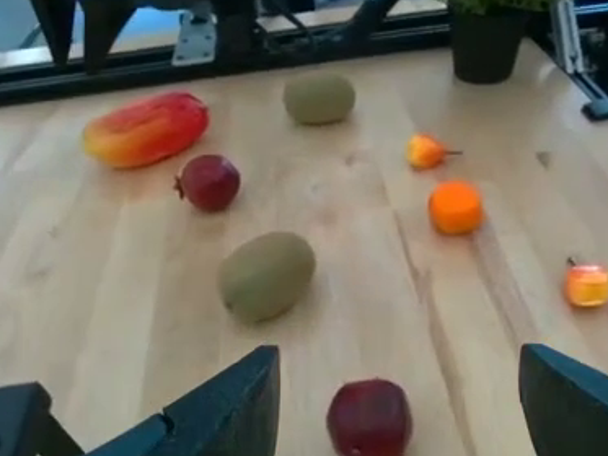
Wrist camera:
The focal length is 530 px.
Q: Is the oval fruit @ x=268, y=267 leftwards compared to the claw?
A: Yes
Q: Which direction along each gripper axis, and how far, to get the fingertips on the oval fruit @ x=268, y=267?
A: Left 6.4 cm, then down 6.0 cm, then forward 22.6 cm
